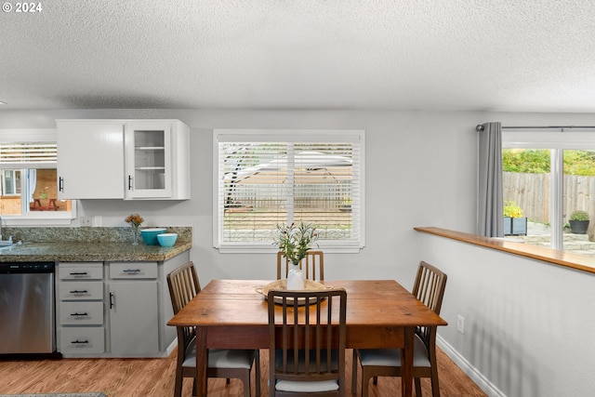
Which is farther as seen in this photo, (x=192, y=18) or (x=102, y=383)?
(x=102, y=383)

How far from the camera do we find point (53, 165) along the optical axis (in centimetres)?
369

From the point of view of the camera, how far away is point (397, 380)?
2.66 metres

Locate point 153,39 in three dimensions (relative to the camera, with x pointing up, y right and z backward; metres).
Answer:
(0.99, -0.89, -2.06)

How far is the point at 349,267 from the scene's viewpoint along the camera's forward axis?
3.75 meters

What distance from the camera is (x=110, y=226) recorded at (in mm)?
3688

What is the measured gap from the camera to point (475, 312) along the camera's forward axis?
8.59 ft

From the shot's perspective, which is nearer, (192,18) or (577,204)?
(192,18)

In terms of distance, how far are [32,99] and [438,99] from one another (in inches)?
160

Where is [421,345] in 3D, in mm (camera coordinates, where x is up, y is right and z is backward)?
(-920, 777, -2080)

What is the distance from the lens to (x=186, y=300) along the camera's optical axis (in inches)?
89.6

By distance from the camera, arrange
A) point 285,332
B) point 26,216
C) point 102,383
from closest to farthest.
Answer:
point 285,332
point 102,383
point 26,216

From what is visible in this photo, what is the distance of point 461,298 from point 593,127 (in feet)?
9.06

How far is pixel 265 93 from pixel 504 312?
2611mm

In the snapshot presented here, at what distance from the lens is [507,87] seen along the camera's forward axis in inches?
116

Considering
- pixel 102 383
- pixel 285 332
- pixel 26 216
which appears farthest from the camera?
pixel 26 216

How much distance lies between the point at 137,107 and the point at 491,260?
368 cm

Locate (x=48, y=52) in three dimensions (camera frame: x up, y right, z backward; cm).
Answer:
(99, -169, -225)

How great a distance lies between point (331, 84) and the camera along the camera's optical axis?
2877 mm

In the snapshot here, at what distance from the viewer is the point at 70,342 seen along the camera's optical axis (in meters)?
2.97

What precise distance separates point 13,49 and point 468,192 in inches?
168

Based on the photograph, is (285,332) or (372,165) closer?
(285,332)

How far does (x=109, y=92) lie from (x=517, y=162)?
4.39 m
